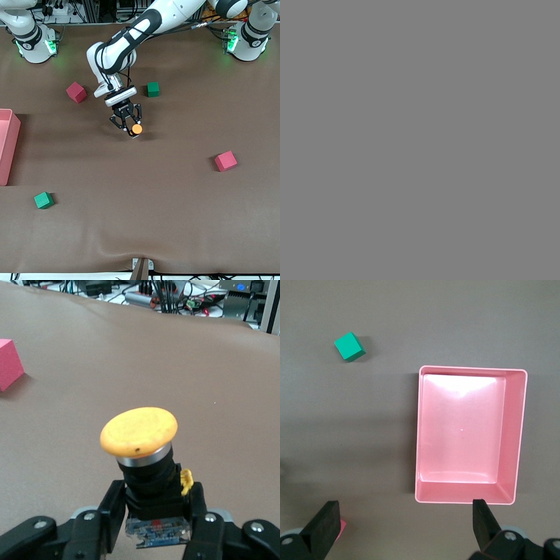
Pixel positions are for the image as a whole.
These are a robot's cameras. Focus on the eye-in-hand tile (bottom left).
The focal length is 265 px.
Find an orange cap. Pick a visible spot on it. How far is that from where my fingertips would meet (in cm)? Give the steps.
Where the fingertips would meet: at (156, 506), depth ≈ 16.4 cm
Orange cap: at (138, 432), depth ≈ 12.6 cm
Forward = object depth - fingertip depth = 12.6 - 16.4 = -3.8 cm
Right of the fingertips ≈ -0.6 cm
Down from the fingertips ≈ -5.0 cm
Straight-line distance = √(forward² + right² + down²) = √((-3.8)² + (-0.6)² + (-5.0)²) = 6.3 cm
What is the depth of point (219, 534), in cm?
10.5
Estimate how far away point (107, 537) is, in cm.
12.3
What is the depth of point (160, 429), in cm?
12.6
